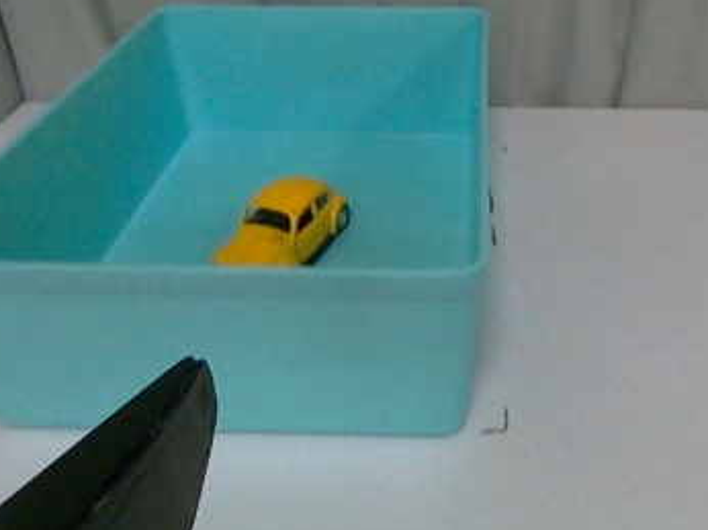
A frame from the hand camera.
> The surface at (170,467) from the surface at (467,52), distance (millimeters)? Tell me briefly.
Approximately 522 millimeters.
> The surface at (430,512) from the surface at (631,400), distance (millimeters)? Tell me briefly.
Approximately 128 millimeters.
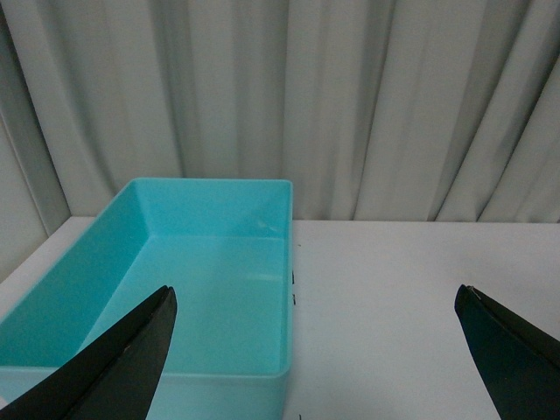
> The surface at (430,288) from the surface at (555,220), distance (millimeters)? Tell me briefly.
Approximately 338 millimeters.
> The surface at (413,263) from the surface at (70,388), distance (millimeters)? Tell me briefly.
Approximately 525 millimeters.
